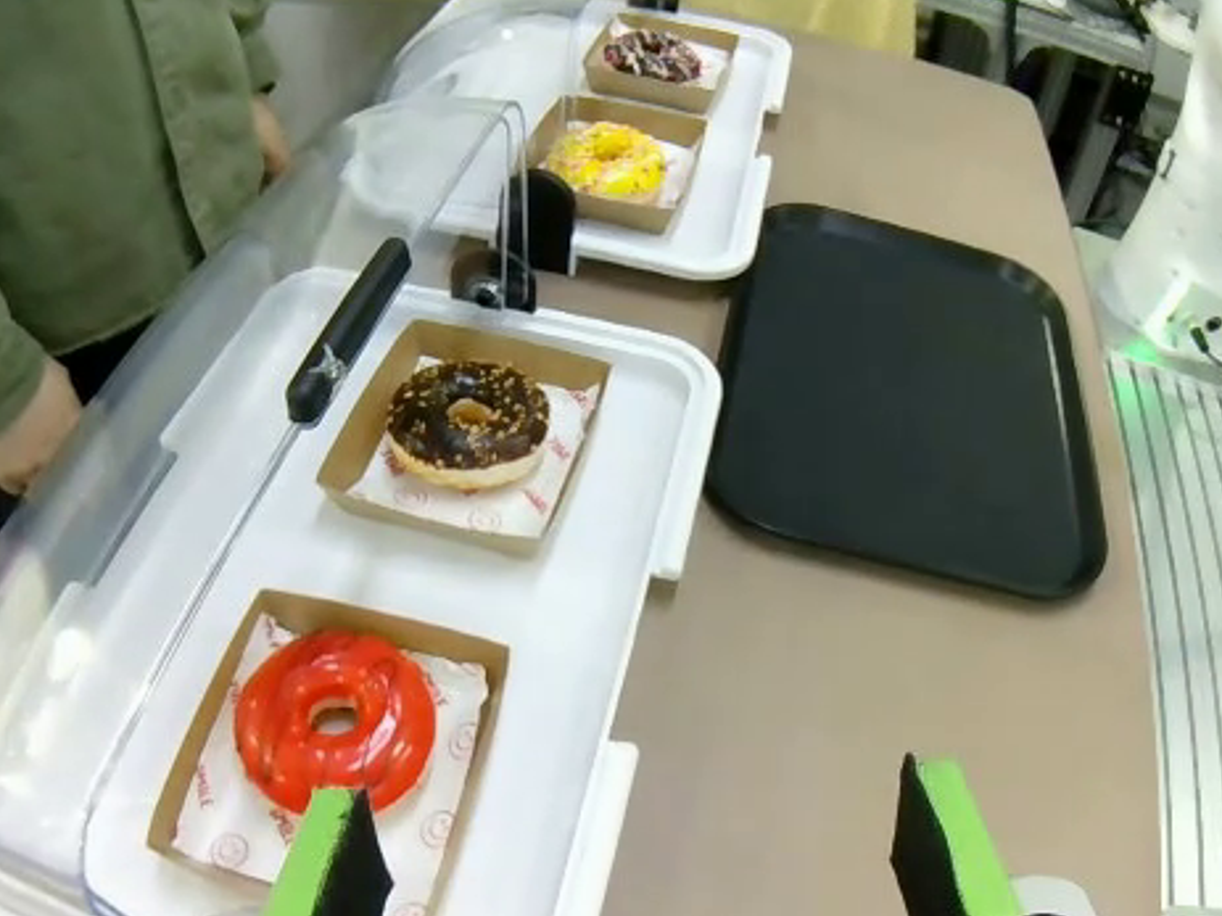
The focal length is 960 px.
Distance of the red donut at pixel (357, 671) relative to the yellow donut at pixel (613, 162)?
[A] 13.7cm
[B] 46.9cm
[C] 25.3cm
Answer:
B
Tell me the width of the yellow donut at pixel (613, 162) in the real world.
[A] 18.3cm
[B] 4.6cm
[C] 9.2cm
Answer:
C
Seen from the camera, which is farther off, the yellow donut at pixel (613, 162) or the red donut at pixel (357, 671)?
[A] the yellow donut
[B] the red donut
Answer:
A
